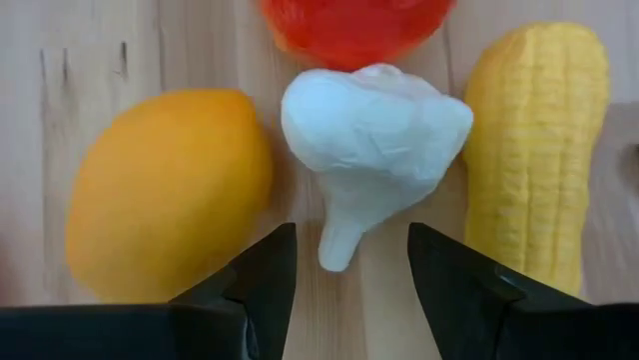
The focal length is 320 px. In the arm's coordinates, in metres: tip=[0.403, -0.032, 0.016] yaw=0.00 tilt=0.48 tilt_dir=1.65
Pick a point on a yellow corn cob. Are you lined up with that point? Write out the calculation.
Yellow corn cob: pixel (533, 150)
Spot straight below the gripper: (352, 240)
Offset right in the image ~ 0.054 m
Offset up in the image ~ 0.027 m
Image right, in the arm's axes = (cos(yaw), sin(yaw)) = (cos(0.00), sin(0.00)) = (1.000, 0.000)
Image up, in the arm's axes = (-sin(yaw), cos(yaw)) = (0.000, 1.000)
Move = offset right * image right + offset up * image up = 0.054 * (1.000, 0.000) + 0.027 * (0.000, 1.000) = (0.054, 0.027) m
Goal = tip + move = (0.403, -0.032) + (0.054, 0.027) = (0.457, -0.005) m
Length of the move = sqrt(0.054**2 + 0.027**2) = 0.060 m
Lined up (within 0.02 m)? 0.060 >= 0.02, so no
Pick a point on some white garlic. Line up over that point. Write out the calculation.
White garlic: pixel (374, 140)
Spot straight below the gripper: (352, 240)
Offset right in the image ~ 0.005 m
Offset up in the image ~ 0.026 m
Image right, in the arm's axes = (cos(yaw), sin(yaw)) = (cos(0.00), sin(0.00)) = (1.000, 0.000)
Image up, in the arm's axes = (-sin(yaw), cos(yaw)) = (0.000, 1.000)
Move = offset right * image right + offset up * image up = 0.005 * (1.000, 0.000) + 0.026 * (0.000, 1.000) = (0.005, 0.026) m
Goal = tip + move = (0.403, -0.032) + (0.005, 0.026) = (0.408, -0.006) m
Length of the move = sqrt(0.005**2 + 0.026**2) = 0.026 m
Lined up to begin with (within 0.02 m)? 0.026 >= 0.02, so no
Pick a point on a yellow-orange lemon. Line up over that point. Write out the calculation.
Yellow-orange lemon: pixel (164, 190)
Spot straight below the gripper: (352, 240)
Offset right in the image ~ -0.050 m
Offset up in the image ~ 0.014 m
Image right, in the arm's axes = (cos(yaw), sin(yaw)) = (cos(0.00), sin(0.00)) = (1.000, 0.000)
Image up, in the arm's axes = (-sin(yaw), cos(yaw)) = (0.000, 1.000)
Move = offset right * image right + offset up * image up = -0.050 * (1.000, 0.000) + 0.014 * (0.000, 1.000) = (-0.050, 0.014) m
Goal = tip + move = (0.403, -0.032) + (-0.050, 0.014) = (0.353, -0.018) m
Length of the move = sqrt((-0.050)**2 + 0.014**2) = 0.052 m
Lined up to begin with (within 0.02 m)? 0.052 >= 0.02, so no
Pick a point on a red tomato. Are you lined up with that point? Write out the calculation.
Red tomato: pixel (348, 24)
Spot straight below the gripper: (352, 240)
Offset right in the image ~ -0.001 m
Offset up in the image ~ 0.061 m
Image right, in the arm's axes = (cos(yaw), sin(yaw)) = (cos(0.00), sin(0.00)) = (1.000, 0.000)
Image up, in the arm's axes = (-sin(yaw), cos(yaw)) = (0.000, 1.000)
Move = offset right * image right + offset up * image up = -0.001 * (1.000, 0.000) + 0.061 * (0.000, 1.000) = (-0.001, 0.061) m
Goal = tip + move = (0.403, -0.032) + (-0.001, 0.061) = (0.402, 0.029) m
Length of the move = sqrt((-0.001)**2 + 0.061**2) = 0.061 m
Lined up (within 0.02 m)? 0.061 >= 0.02, so no
